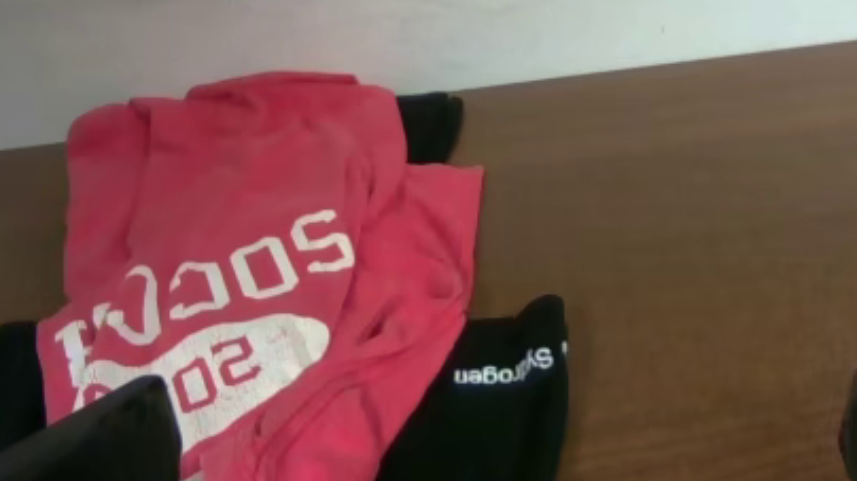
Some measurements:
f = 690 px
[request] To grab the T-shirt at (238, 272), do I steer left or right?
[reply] left
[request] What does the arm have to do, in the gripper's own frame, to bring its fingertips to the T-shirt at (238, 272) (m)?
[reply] left by 0.148 metres, down by 0.141 metres and forward by 0.235 metres
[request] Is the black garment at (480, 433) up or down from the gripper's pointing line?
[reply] down
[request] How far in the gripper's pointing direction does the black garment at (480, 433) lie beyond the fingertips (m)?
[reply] around 0.138 metres
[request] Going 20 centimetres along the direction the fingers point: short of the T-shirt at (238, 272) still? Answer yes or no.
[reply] yes
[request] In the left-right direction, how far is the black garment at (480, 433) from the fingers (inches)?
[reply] left by 0.6 inches
